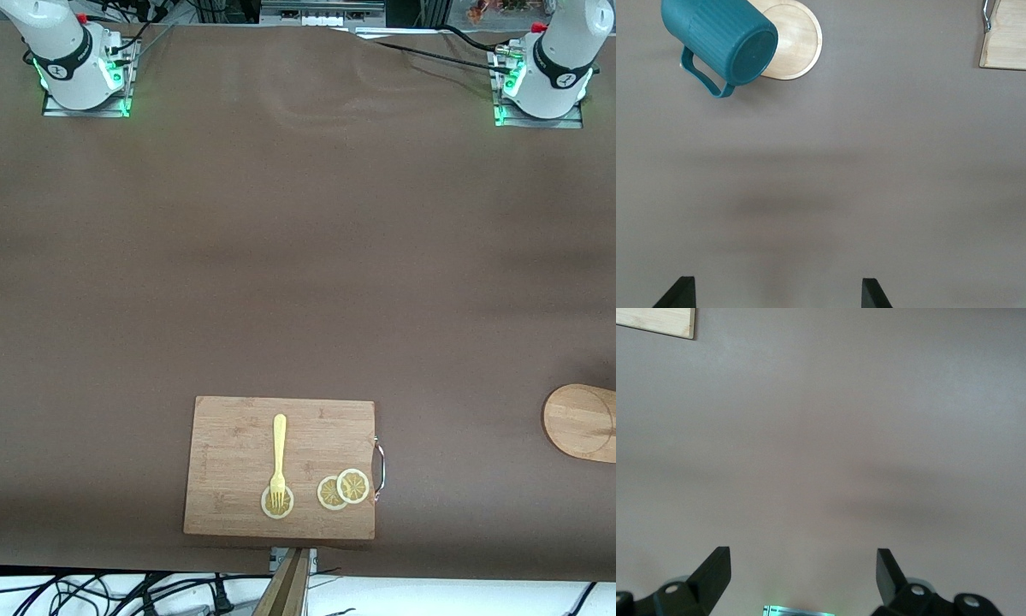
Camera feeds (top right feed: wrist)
Given the gripper's current pointing direction, how far ahead of the fingertips is the cup @ (719, 38)? Measure in cm. Format: JSON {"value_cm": 11.5}
lateral/vertical alignment correction for the cup @ (719, 38)
Measure in cm. Format: JSON Count left and up as positive. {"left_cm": 6.3, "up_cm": 18.2}
